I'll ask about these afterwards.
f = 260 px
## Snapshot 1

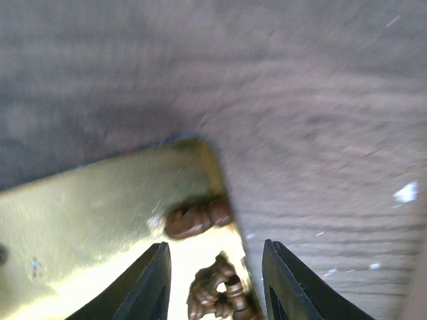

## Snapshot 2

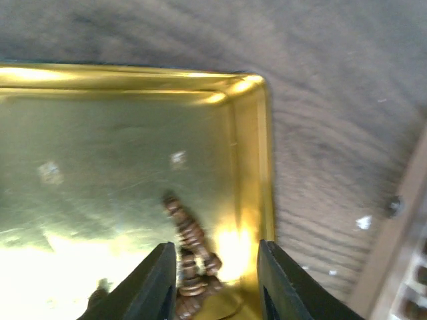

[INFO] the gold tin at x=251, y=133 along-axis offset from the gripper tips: 8.9 centimeters.
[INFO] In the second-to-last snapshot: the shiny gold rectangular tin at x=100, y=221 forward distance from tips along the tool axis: 5.9 centimeters.
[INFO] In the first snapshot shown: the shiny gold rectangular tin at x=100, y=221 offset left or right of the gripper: Left 7.2 centimeters.
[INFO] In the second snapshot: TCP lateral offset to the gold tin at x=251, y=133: Right 2.2 centimeters.
